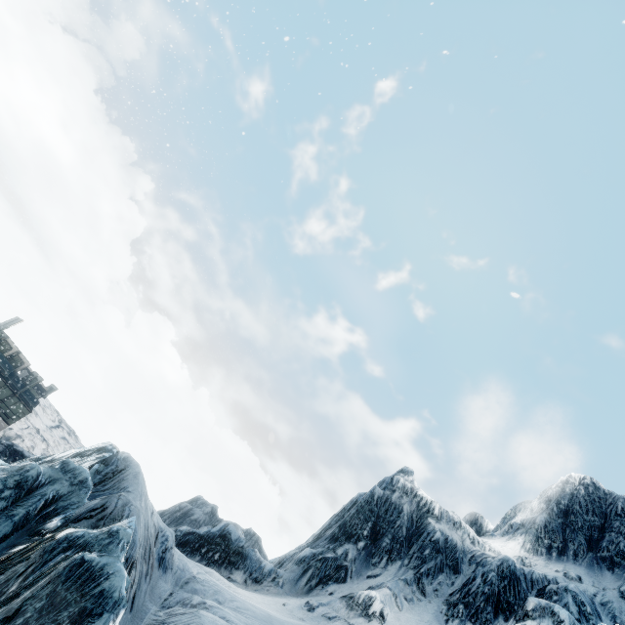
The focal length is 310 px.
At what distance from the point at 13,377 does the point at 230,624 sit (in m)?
34.4

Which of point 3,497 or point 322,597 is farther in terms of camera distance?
point 322,597

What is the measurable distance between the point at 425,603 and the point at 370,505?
6.32 m

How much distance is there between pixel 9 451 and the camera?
20266 mm

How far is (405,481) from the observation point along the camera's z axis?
24.2 metres

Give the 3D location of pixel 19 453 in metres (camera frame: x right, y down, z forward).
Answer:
(-19.63, 9.44, 20.91)

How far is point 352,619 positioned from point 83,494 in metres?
13.4

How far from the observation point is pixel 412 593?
616 inches

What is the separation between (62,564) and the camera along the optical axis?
4297 millimetres

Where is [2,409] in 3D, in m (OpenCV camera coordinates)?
(-28.49, 8.93, 28.72)

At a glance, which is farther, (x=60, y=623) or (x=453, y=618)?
(x=453, y=618)

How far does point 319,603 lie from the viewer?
14.1 metres

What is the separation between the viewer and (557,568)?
19.0 meters

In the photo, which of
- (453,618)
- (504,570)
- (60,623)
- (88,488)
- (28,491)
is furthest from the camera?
(504,570)

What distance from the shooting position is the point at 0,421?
94.2 feet

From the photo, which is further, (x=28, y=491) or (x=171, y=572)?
(x=171, y=572)

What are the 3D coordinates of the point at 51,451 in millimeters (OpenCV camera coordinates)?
(-33307, 17743, 39844)

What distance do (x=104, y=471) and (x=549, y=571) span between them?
24959 mm

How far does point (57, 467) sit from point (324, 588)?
49.4 ft

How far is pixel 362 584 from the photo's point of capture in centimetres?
1605

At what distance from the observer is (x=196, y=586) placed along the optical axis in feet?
30.2

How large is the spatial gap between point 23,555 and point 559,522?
1222 inches

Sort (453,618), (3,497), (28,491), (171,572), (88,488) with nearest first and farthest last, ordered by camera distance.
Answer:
(3,497), (28,491), (88,488), (171,572), (453,618)
